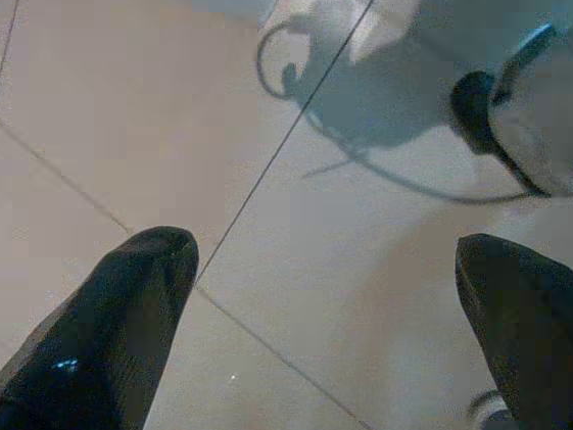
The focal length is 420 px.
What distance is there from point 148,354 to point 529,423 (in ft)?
0.235

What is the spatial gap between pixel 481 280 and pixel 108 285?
7.6 centimetres

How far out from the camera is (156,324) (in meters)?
0.078

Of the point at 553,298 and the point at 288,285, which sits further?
the point at 288,285

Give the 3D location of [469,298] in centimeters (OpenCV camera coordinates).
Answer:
(4.3, 2.0, 9.6)

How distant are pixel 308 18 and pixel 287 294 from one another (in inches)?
16.70

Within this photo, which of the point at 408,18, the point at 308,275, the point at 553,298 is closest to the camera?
the point at 553,298

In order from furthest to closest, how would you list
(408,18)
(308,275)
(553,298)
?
(308,275), (408,18), (553,298)

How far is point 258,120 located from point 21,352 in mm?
582

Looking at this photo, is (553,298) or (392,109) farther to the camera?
(392,109)

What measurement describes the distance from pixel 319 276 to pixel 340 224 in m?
0.095

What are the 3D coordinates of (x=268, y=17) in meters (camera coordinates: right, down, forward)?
(-0.027, -0.279, 0.573)

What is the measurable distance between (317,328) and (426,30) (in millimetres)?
477

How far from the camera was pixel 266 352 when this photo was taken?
72.5cm

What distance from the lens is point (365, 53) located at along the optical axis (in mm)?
558

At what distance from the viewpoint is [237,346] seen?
74.5 cm

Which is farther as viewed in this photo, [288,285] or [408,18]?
[288,285]

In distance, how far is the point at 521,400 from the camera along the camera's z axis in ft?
0.252

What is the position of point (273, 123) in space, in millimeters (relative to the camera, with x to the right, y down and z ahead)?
(-21, -138, 616)

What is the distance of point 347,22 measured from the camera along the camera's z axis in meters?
0.545

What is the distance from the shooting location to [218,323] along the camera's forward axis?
0.745m

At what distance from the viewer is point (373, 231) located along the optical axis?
2.022ft

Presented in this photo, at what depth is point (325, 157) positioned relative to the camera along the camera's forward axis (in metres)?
0.610
